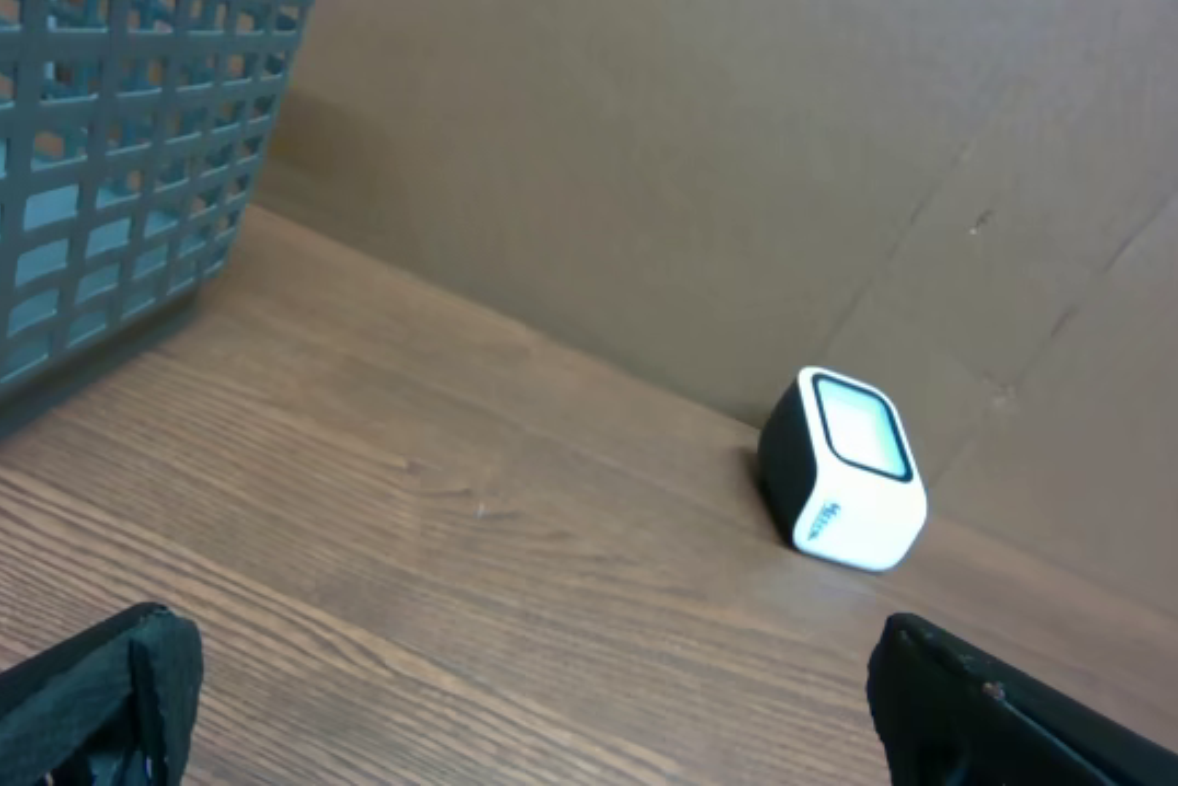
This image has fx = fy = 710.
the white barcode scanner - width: 12cm
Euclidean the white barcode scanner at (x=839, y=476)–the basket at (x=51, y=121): 45cm
